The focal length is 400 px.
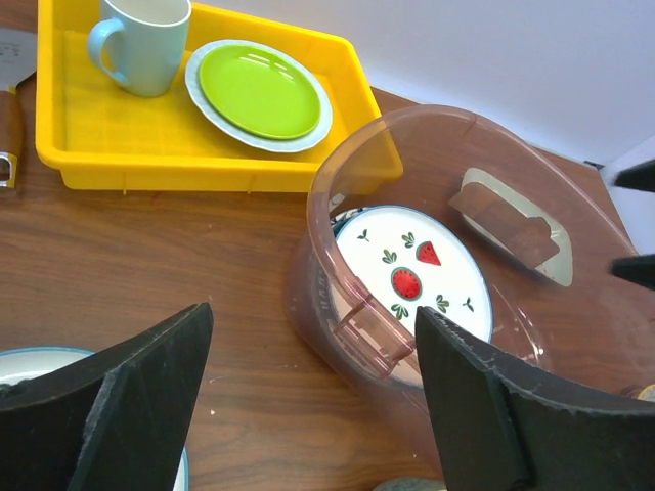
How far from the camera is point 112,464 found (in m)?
0.081

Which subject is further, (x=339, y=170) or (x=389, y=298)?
(x=389, y=298)

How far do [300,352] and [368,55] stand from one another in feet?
1.604

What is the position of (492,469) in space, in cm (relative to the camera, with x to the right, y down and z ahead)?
(3.1, 4.4, 7.8)

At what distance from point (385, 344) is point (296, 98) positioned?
0.363m

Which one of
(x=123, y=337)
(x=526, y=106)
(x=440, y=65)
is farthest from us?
(x=526, y=106)

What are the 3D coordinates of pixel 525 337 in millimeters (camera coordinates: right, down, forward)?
(258, 119, 533)

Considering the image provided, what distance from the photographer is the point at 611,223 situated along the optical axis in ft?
1.473

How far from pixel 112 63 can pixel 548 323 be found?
0.617m

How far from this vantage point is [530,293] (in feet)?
1.775

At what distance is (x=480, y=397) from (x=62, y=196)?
0.404 meters

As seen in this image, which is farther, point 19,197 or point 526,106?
point 526,106

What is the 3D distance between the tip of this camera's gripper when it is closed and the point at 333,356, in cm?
24.6

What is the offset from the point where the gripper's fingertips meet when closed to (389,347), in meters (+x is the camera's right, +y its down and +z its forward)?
(0.044, 0.039, 0.110)

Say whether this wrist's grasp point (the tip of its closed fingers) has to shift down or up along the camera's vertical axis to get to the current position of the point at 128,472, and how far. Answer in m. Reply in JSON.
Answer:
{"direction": "down", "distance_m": 0.025}

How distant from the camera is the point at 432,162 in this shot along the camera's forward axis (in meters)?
0.477

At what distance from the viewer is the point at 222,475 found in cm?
31.7

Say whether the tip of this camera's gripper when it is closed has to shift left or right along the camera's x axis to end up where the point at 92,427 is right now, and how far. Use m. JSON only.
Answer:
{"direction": "left", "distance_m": 0.037}

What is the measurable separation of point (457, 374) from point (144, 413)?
7.7 centimetres

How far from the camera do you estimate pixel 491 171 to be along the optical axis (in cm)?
47.6

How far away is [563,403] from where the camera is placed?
0.061 metres

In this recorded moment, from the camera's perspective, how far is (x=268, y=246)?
432 mm

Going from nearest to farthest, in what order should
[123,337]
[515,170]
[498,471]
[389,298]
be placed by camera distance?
[498,471], [123,337], [389,298], [515,170]

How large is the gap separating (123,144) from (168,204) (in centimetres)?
8.0

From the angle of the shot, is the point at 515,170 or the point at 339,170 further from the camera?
the point at 515,170

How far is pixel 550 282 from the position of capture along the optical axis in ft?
1.696

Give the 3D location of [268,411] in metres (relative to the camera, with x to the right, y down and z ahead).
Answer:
(-0.058, 0.145, 0.354)
